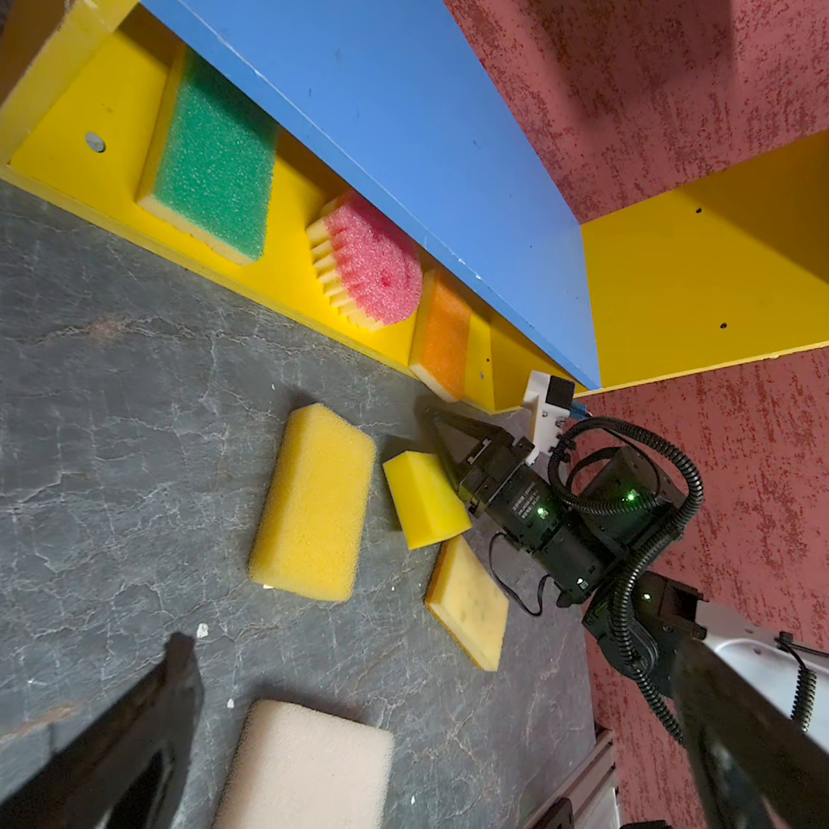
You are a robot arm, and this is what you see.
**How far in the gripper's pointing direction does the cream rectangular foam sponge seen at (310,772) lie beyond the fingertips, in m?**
Roughly 0.100 m

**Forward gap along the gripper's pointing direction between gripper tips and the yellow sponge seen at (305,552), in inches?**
Roughly 6.8 in

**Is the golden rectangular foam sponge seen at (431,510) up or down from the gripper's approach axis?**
Down

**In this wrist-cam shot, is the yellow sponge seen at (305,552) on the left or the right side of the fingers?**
Left

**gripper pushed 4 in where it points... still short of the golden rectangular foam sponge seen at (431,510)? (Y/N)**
Y

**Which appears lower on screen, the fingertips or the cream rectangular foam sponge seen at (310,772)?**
The cream rectangular foam sponge seen at (310,772)

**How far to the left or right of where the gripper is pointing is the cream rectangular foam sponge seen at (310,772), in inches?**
Left 2.8 in

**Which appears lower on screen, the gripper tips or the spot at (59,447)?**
The gripper tips

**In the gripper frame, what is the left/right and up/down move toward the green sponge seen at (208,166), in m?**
Left 0.133 m / up 0.069 m

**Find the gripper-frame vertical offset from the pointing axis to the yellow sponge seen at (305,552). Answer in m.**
Down 0.135 m

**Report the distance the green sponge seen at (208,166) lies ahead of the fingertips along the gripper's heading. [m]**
Roughly 0.260 m

